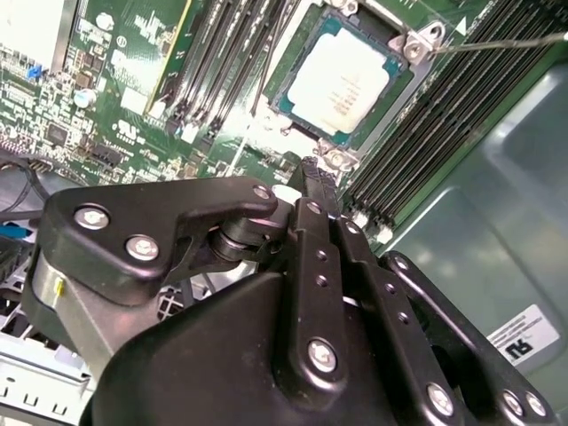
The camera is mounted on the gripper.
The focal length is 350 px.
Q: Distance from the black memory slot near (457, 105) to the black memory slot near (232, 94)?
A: I get 12.5 cm.
